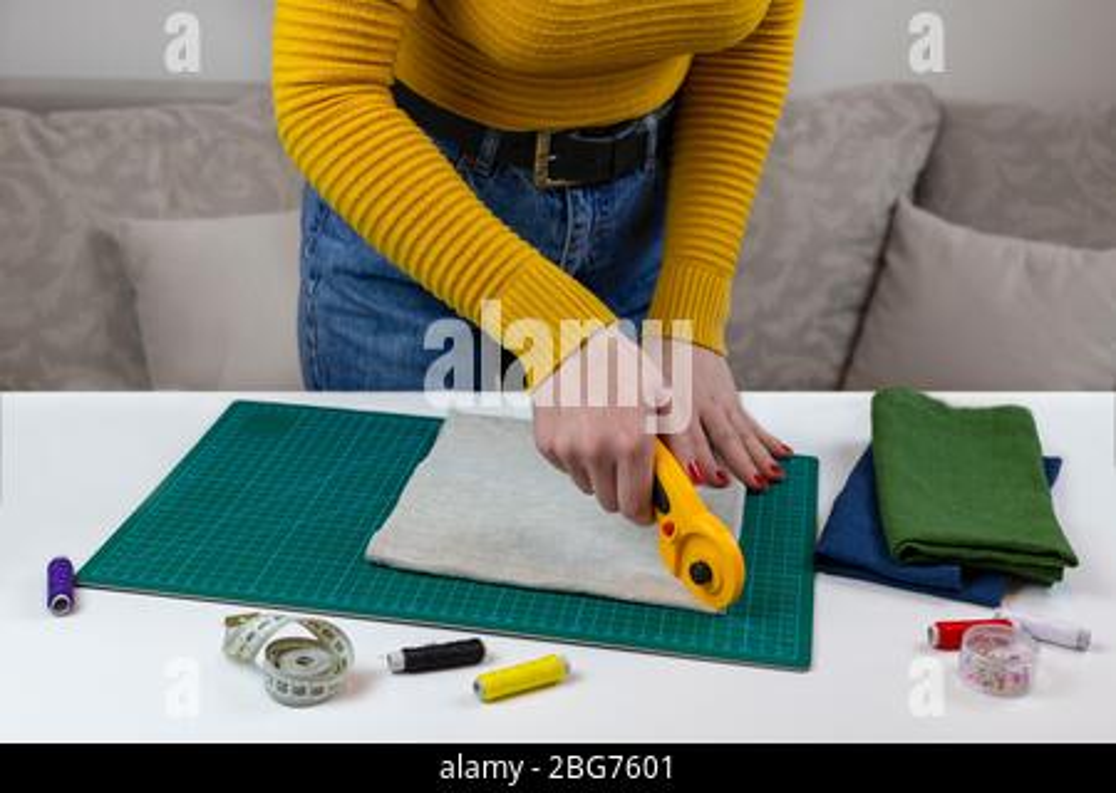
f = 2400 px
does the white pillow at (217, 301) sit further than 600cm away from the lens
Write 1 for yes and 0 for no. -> 0
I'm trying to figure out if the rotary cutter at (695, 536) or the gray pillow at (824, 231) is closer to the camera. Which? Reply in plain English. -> Looking at the rotary cutter at (695, 536) and the gray pillow at (824, 231), the camera sits closer to the rotary cutter.
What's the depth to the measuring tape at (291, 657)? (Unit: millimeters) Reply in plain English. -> From where the picture was taken, the measuring tape at (291, 657) is about 1851mm away.
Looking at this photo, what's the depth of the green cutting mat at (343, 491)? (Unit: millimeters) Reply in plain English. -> The distance from the camera to the green cutting mat at (343, 491) is 2129mm.
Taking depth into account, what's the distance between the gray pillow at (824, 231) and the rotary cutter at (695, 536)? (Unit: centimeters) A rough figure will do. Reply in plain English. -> Between the gray pillow at (824, 231) and the rotary cutter at (695, 536), the distance is 156cm.
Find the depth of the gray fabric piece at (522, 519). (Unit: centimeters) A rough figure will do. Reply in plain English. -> The gray fabric piece at (522, 519) lies at roughly 206cm from the camera.
